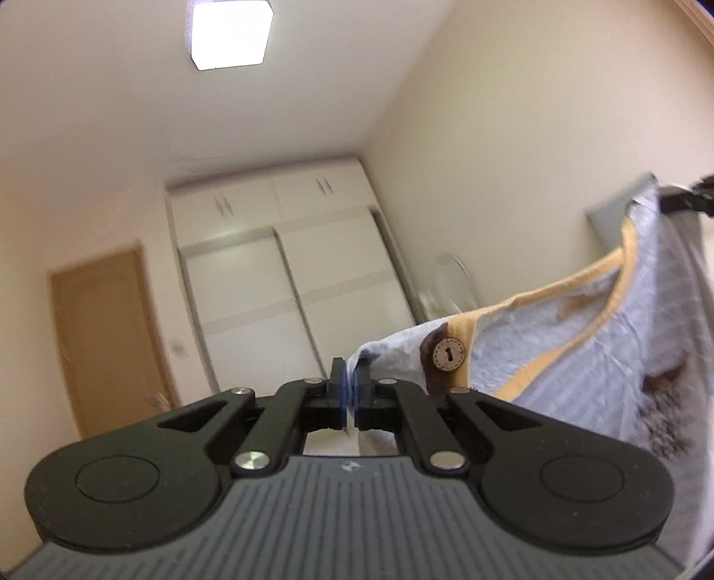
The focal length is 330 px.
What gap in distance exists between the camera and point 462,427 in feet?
0.262

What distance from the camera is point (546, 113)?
148.3cm

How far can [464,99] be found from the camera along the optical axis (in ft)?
6.416

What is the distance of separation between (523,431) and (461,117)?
97.25 inches

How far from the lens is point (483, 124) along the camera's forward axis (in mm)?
1902

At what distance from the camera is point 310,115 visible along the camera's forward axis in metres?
2.468

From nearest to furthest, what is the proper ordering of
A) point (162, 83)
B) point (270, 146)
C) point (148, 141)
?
point (162, 83), point (148, 141), point (270, 146)

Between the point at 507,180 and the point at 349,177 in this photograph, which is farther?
the point at 349,177

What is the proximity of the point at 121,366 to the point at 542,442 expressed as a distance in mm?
2804

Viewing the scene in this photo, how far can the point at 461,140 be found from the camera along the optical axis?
2.116 metres

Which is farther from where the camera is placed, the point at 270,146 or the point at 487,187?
the point at 270,146

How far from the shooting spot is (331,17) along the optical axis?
1.567m

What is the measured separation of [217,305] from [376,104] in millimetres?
2185

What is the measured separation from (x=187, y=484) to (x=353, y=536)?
0.107ft

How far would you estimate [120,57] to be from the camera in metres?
1.182

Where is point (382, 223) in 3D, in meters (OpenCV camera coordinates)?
(0.284, -0.687, 3.216)

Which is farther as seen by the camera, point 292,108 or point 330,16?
point 292,108

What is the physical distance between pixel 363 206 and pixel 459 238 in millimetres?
1107

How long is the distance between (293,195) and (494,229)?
1804mm

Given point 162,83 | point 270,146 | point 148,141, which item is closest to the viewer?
point 162,83

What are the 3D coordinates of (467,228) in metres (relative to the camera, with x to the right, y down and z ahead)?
(0.837, -0.477, 2.313)

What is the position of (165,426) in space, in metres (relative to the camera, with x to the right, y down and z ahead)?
(-0.049, 0.035, 0.072)

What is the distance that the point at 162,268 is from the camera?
239.6 cm
